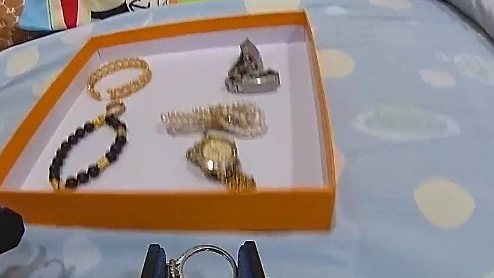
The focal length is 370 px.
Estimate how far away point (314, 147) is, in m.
0.218
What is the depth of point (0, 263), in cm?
20.1
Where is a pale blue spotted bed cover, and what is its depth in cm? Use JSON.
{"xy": [478, 237], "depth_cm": 14.7}
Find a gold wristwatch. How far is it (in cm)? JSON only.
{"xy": [215, 155], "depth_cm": 20.8}
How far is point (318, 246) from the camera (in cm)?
16.9
